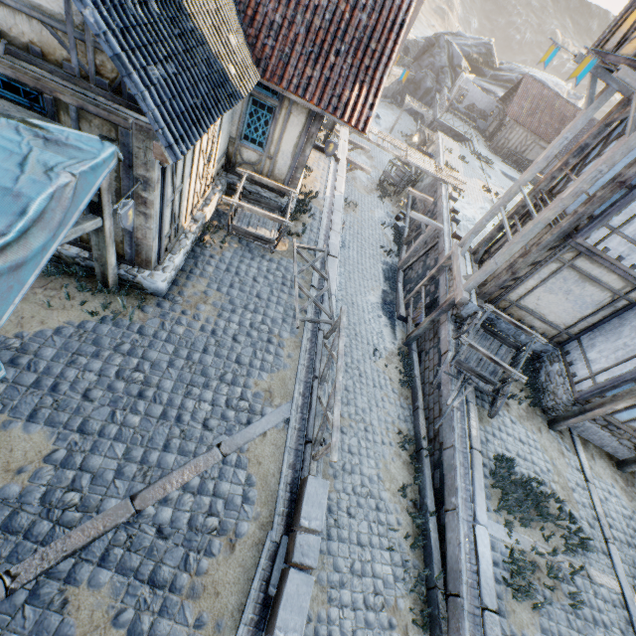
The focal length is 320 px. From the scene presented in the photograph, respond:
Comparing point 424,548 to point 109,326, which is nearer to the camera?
point 109,326

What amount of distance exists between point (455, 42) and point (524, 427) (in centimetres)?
5429

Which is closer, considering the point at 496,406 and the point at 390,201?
the point at 496,406

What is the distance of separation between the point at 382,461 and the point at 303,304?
468 centimetres

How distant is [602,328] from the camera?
32.0ft

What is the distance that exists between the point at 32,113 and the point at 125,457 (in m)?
5.12

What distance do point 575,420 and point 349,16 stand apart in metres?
12.5

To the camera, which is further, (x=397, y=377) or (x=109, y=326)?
(x=397, y=377)

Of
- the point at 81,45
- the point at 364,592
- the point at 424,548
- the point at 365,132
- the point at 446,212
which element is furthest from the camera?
the point at 446,212

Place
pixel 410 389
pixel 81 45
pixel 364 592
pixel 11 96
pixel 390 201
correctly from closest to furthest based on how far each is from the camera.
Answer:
1. pixel 81 45
2. pixel 11 96
3. pixel 364 592
4. pixel 410 389
5. pixel 390 201

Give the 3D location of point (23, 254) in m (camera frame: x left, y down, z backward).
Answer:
(3.22, -0.69, -3.48)

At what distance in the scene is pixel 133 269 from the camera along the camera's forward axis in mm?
6688

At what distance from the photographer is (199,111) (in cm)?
510

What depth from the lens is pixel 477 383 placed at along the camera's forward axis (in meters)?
8.81

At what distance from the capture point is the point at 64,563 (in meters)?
4.12

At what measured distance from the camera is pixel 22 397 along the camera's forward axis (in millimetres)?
4965

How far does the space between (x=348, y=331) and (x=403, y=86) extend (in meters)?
43.8

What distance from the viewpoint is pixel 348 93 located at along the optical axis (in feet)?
27.7

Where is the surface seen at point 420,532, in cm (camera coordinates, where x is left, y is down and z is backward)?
(-242, 503, -747)

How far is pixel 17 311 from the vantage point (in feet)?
18.6

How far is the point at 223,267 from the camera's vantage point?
8.26 m

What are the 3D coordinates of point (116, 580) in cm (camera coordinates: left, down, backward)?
(267, 349, -422)

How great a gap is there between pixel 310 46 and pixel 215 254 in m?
5.83
